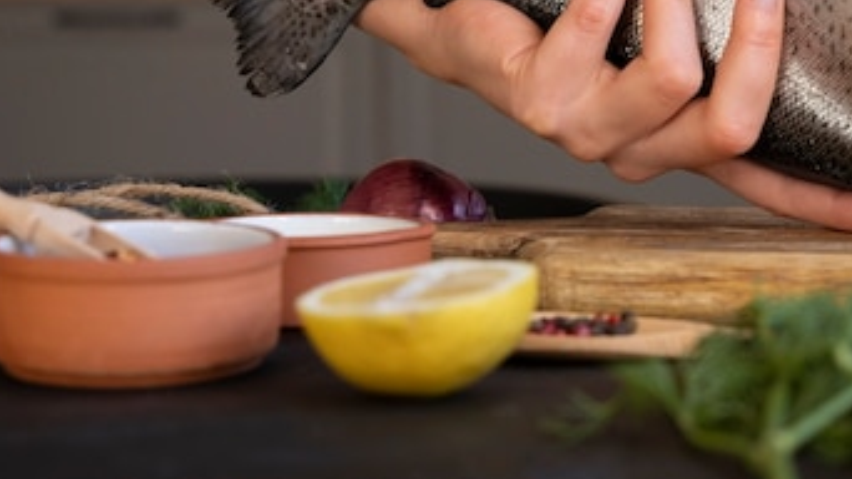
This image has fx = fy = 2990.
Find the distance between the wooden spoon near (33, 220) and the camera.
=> About 37.5 inches
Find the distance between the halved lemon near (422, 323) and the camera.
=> About 35.5 inches
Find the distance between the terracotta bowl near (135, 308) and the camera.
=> About 36.9 inches
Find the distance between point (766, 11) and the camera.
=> About 46.2 inches
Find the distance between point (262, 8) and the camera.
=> About 48.1 inches
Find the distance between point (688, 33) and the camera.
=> About 46.5 inches
